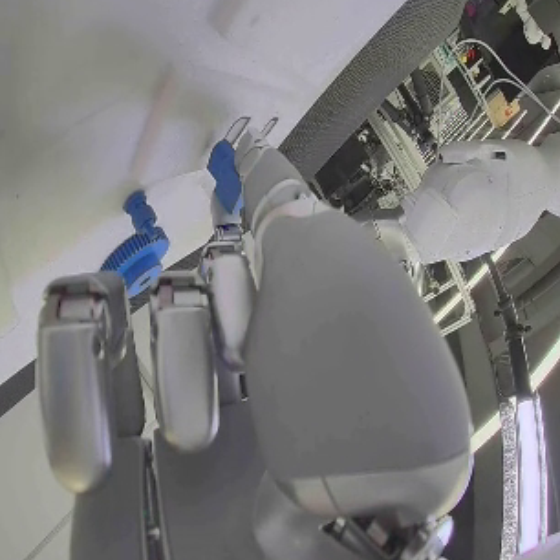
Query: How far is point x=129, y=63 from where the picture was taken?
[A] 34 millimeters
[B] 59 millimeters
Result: B
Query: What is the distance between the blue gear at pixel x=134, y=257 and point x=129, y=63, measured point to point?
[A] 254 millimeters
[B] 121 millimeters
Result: B
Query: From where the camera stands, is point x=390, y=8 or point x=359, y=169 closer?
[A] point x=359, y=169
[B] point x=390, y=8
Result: B
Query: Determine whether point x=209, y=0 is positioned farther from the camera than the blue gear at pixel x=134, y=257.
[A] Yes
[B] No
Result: B
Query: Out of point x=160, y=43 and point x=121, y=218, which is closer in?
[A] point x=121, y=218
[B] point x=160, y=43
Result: B
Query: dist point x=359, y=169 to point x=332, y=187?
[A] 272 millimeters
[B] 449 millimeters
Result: A
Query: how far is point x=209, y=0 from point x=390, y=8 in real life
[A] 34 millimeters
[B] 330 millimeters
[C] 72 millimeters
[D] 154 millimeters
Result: D
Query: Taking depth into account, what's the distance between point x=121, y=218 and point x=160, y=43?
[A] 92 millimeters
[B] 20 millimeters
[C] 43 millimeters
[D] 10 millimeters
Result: A
